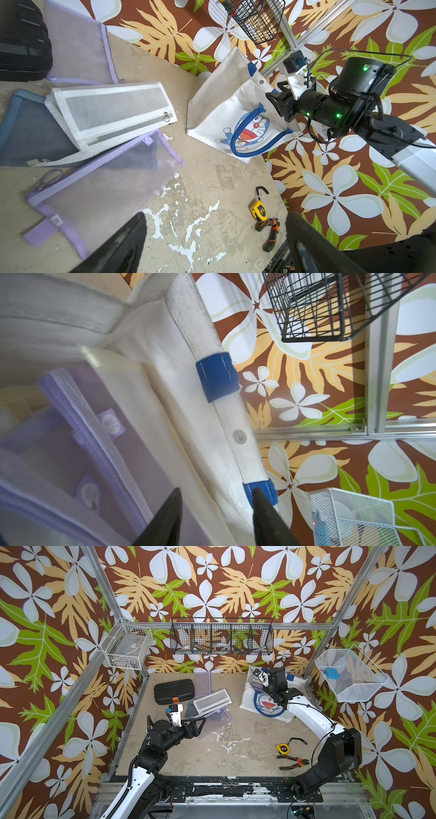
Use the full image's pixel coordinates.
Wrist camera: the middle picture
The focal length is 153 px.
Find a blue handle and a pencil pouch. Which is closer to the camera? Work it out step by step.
Blue handle: at (215, 376), depth ≈ 14.2 cm
Pencil pouch: at (94, 426), depth ≈ 9.1 cm
Comparison: 9.1 < 14.2
Closer: pencil pouch
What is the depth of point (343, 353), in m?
0.298
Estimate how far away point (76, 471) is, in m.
0.092
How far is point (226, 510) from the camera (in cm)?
22.7
